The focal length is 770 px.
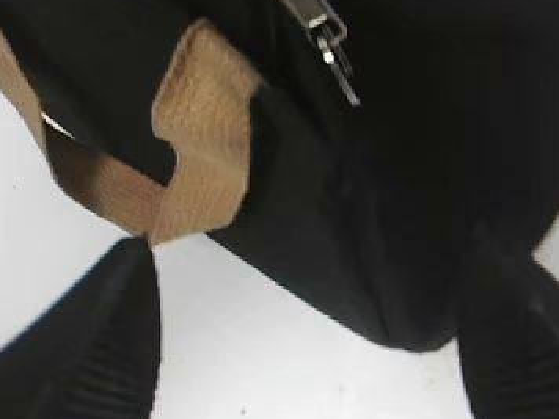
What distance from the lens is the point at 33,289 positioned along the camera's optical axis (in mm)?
395

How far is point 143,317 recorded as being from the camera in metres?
0.113

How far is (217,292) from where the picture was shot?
0.360m

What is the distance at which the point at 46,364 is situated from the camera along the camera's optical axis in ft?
0.280

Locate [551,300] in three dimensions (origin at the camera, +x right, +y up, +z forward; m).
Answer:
(0.034, -0.011, 0.096)

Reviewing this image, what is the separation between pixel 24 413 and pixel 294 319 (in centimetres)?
27.3

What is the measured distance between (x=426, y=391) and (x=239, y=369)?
83 millimetres

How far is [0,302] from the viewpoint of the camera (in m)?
0.401

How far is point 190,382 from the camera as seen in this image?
0.360 m

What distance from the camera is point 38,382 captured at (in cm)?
8.2

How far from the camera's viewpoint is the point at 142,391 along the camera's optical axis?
0.113 metres

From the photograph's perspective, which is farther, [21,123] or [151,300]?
[21,123]

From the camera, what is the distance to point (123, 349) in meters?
0.102

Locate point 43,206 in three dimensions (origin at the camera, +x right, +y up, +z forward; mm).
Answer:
(-119, 2, 398)

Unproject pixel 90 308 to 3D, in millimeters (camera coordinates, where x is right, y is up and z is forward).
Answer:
(-23, -12, 97)

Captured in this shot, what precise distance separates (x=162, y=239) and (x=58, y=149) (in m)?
0.053

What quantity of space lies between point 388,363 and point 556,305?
0.242 metres
